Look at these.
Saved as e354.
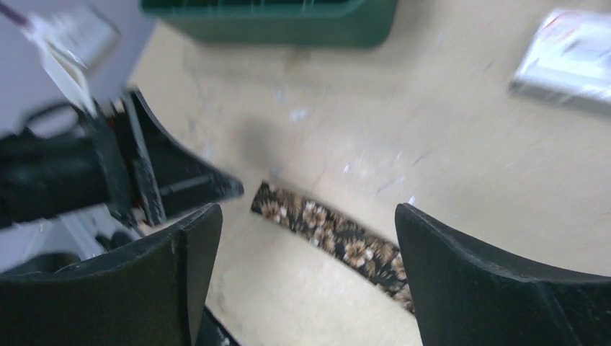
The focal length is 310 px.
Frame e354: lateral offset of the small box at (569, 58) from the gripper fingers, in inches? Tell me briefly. I'd say 7.2 inches right.
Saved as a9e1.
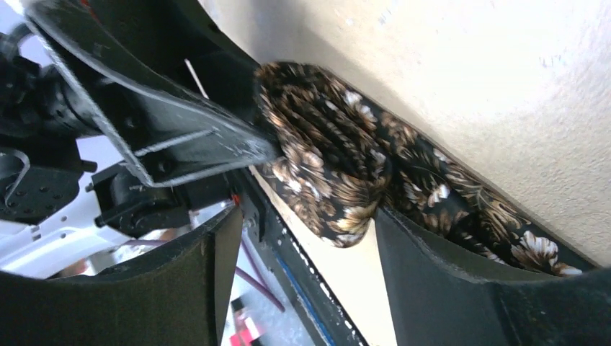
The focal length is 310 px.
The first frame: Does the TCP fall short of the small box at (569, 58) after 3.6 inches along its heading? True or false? True
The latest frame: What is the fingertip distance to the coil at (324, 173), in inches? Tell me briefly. I estimate 0.9 inches.
